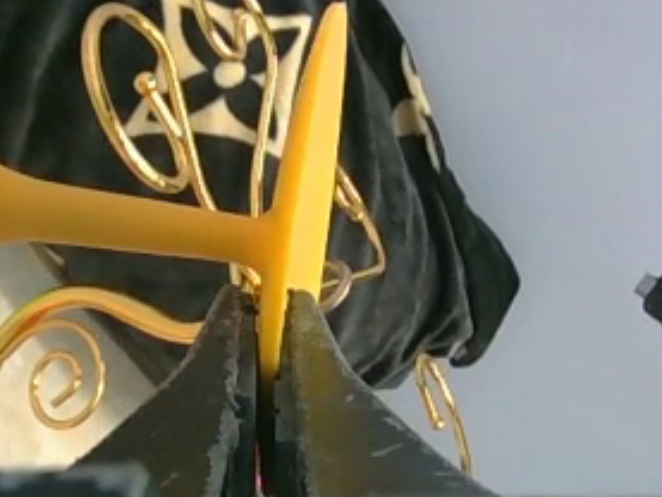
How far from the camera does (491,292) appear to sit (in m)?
0.815

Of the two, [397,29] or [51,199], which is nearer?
[51,199]

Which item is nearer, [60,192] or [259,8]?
[60,192]

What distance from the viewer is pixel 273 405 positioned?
10.2 centimetres

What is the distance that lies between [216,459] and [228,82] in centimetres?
55.8

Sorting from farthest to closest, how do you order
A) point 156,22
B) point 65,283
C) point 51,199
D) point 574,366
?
1. point 574,366
2. point 65,283
3. point 156,22
4. point 51,199

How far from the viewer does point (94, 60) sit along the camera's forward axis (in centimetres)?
58.5

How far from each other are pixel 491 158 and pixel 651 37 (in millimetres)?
162

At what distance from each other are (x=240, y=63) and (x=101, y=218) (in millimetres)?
496

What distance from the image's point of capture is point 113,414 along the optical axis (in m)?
0.744

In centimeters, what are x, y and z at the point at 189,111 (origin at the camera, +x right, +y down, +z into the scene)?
(-9.5, -9.2, 61.6)

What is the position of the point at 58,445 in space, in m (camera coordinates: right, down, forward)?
(-0.198, 0.143, 0.674)

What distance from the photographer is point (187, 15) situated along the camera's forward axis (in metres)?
0.599

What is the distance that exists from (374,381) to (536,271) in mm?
194

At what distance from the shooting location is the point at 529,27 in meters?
0.755

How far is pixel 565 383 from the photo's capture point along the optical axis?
92.8 cm

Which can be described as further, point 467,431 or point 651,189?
point 467,431

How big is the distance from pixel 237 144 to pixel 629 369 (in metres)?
0.479

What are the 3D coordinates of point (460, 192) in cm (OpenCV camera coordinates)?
(10.6, -4.7, 78.2)

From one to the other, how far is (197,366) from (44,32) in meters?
0.510

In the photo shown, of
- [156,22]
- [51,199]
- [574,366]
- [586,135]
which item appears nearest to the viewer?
[51,199]

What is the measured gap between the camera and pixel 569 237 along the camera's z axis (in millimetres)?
847

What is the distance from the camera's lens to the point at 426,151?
0.750 metres
